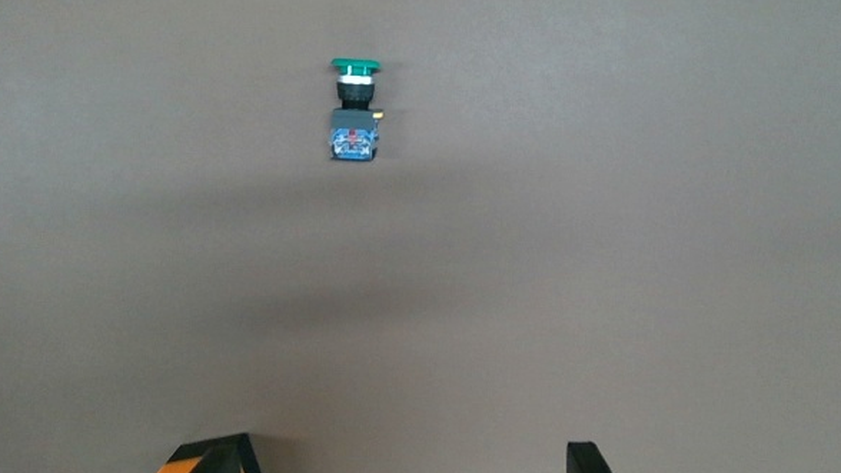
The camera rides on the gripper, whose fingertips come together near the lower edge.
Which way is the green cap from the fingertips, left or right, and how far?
0.058 m left.
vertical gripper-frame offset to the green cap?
0.171 m up.
